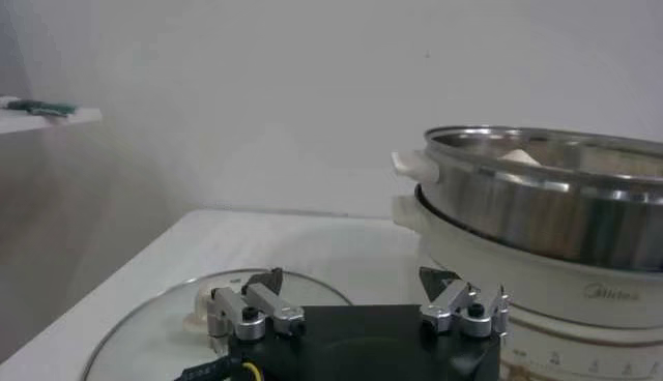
closer one? the point at 529,227 / the point at 11,109 -> The point at 529,227.
distance from camera to the point at 28,17? -> ~630 mm.
How far into the scene is the point at 190,220, counting from the camera? -> ~667 mm.
distance camera the point at 416,108 -> ~643 mm.
Now determine: the point at 169,362 or the point at 491,169, which is farther from the camera? -> The point at 169,362.
how far apart the point at 28,17 and the point at 11,109 -> ~256 mm.
Quick check: how far is the point at 416,108 from the point at 491,169? -> ~386 mm.
